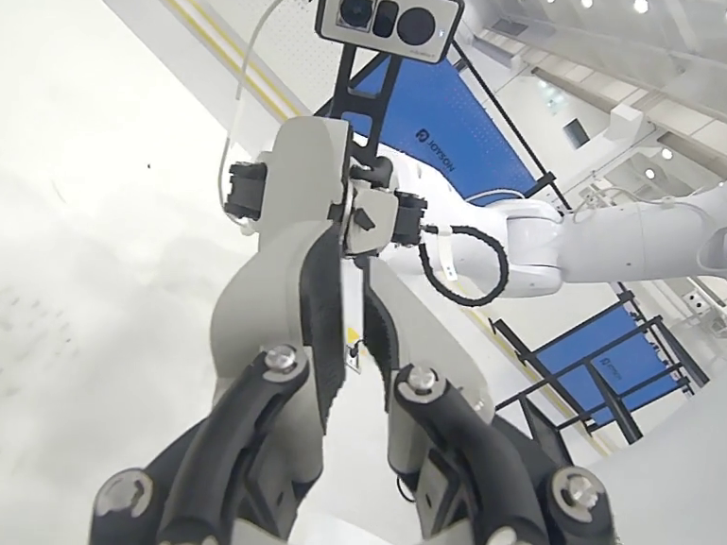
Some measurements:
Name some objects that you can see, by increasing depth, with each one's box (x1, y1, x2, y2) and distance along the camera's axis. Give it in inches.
1. black metal frame: [327, 44, 403, 166], 10.2 in
2. blue partition panel: [359, 60, 534, 197], 131.4 in
3. blue partition panel: [536, 302, 680, 425], 145.4 in

